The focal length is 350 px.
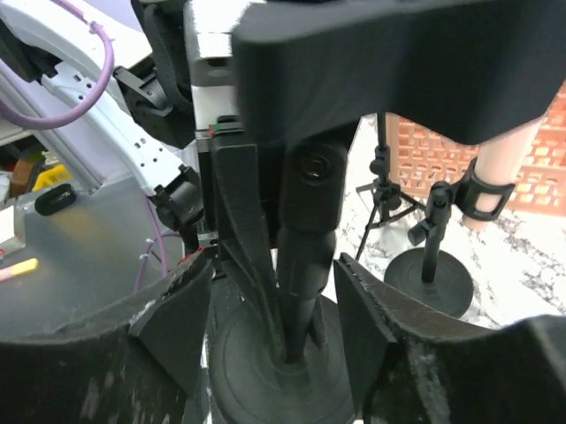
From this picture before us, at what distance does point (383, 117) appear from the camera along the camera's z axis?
396mm

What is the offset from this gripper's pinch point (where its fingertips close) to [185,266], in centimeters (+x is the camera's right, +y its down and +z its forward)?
(-2.9, -0.1, -2.8)

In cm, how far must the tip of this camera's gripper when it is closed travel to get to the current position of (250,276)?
5.1

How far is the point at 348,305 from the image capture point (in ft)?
0.365

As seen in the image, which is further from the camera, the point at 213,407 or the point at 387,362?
the point at 213,407

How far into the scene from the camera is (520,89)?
0.251ft

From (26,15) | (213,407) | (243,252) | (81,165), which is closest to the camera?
(243,252)

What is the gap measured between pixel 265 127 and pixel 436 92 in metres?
0.041

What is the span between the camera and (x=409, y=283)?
1.499ft

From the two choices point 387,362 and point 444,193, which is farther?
point 444,193

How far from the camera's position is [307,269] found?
5.82 inches

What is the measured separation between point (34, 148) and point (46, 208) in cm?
176.1

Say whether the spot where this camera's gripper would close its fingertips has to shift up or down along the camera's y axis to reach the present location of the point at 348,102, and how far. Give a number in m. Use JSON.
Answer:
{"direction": "up", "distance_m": 0.046}

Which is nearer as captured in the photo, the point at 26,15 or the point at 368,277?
the point at 368,277

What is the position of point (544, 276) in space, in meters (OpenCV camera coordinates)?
(0.332, 0.080, 0.440)

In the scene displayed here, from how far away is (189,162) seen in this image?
0.517m

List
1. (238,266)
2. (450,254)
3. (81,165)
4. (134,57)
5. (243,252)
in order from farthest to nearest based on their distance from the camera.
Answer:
(81,165) > (450,254) > (134,57) > (238,266) > (243,252)

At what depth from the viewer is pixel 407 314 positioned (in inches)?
3.09

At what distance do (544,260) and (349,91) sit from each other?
507 millimetres

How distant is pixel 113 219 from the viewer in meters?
0.711

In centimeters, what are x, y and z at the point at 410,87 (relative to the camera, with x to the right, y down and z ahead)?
(3.0, -3.0, 8.1)

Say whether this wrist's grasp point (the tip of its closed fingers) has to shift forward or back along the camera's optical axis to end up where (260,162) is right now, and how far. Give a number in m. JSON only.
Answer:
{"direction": "forward", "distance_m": 0.027}

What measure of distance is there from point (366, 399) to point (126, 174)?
827mm

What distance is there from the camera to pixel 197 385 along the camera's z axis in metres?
0.450

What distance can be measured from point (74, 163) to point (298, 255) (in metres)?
0.768

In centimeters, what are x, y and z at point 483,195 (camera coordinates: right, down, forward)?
(17.1, -1.6, 29.8)

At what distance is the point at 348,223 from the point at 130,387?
51.5 cm
